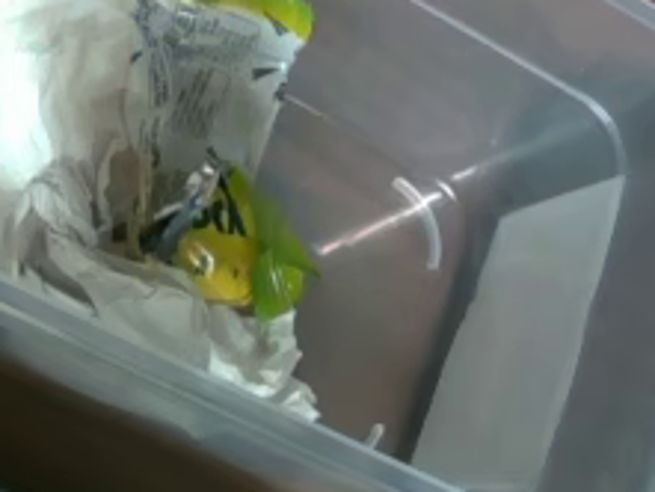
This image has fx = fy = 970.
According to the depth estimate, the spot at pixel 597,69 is 26.8 cm from the camera.
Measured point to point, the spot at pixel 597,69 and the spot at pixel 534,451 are 9.8 cm apart.
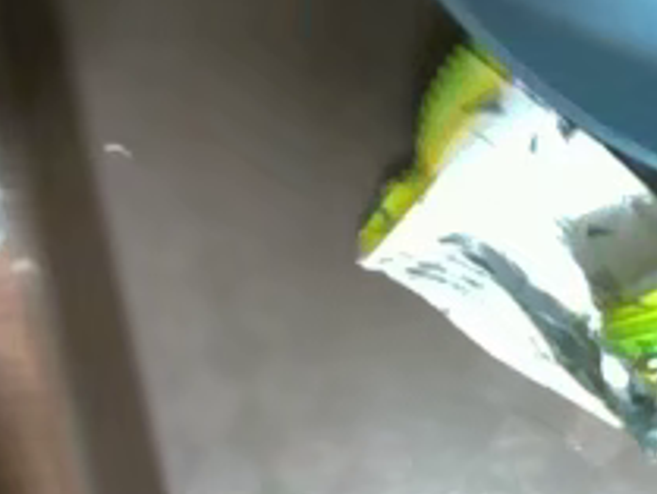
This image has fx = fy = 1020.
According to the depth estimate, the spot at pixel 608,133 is 17.3 cm from the camera.
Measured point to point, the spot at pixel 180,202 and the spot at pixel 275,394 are 4.6 cm apart.
